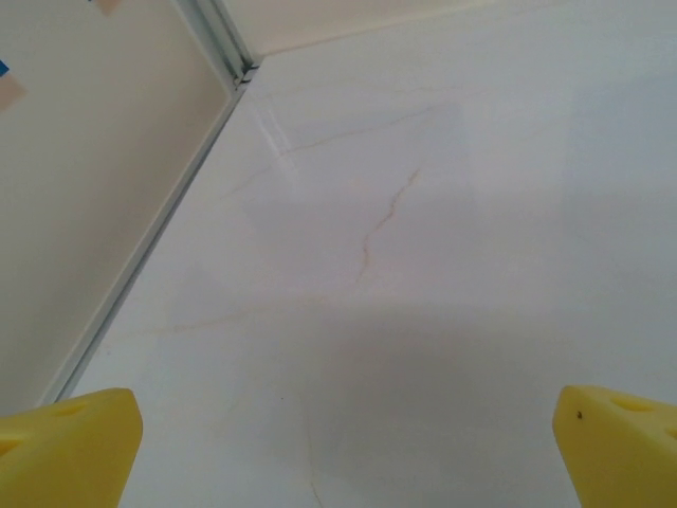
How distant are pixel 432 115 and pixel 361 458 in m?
0.251

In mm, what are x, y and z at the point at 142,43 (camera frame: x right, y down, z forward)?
(-197, -209, 411)

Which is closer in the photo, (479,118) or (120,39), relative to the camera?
(479,118)

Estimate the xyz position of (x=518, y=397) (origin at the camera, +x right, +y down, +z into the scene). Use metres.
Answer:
(0.081, 0.065, 0.186)

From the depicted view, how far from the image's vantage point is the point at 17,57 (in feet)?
1.019

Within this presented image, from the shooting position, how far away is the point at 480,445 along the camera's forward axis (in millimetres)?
180

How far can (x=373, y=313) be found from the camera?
0.781ft

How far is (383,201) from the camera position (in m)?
0.288

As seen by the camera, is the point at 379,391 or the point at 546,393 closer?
the point at 546,393

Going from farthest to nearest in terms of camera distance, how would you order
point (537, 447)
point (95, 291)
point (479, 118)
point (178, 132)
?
point (178, 132) > point (95, 291) > point (479, 118) > point (537, 447)

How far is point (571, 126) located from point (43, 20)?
405 mm

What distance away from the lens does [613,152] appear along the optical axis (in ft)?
0.809

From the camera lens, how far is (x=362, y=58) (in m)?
0.421

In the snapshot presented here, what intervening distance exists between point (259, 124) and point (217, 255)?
0.533 ft

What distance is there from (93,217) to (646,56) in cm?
44.7

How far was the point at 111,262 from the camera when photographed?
377mm

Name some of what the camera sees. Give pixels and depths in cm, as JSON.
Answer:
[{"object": "aluminium rail", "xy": [159, 217], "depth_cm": 40.6}]

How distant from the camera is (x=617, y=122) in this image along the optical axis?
0.259m
